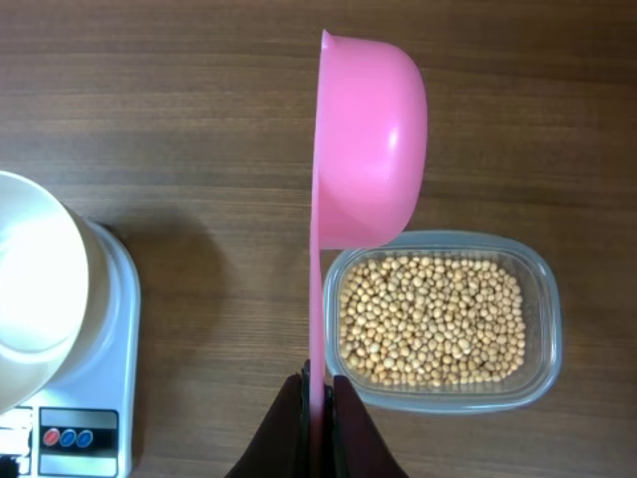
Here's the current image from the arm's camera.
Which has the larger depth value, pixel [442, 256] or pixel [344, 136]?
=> pixel [442, 256]
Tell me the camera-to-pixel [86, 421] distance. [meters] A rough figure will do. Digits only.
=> 0.35
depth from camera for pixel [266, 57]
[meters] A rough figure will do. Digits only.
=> 0.41
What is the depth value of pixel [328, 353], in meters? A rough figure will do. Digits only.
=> 0.29
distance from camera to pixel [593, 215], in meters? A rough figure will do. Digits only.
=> 0.37
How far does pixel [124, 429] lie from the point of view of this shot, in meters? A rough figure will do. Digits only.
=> 0.35
